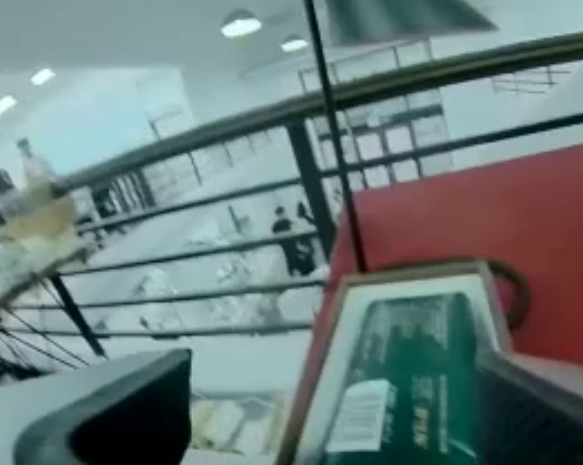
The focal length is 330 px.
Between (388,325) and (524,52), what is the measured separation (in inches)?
35.28

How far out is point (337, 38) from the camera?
0.266 m

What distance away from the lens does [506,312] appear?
1.030ft

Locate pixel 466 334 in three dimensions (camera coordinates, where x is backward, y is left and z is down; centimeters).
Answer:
(-20.4, -11.5, 7.1)

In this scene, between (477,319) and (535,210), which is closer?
(477,319)

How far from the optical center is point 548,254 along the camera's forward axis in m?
0.371

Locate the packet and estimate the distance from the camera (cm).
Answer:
(410, 397), 17.7 cm

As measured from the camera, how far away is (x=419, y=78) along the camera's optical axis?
79.2 cm

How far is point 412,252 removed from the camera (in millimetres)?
502

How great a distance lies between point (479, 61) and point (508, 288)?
697 mm

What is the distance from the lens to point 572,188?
0.494m

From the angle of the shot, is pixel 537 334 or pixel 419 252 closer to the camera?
pixel 537 334

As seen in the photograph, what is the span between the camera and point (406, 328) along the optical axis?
0.231 m

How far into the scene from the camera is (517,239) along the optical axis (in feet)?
1.402

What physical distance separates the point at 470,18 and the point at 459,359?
0.251 meters

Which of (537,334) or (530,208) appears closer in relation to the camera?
(537,334)

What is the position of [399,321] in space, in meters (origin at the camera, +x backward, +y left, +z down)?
(-0.241, -0.079, 0.068)

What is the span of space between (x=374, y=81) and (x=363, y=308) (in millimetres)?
748
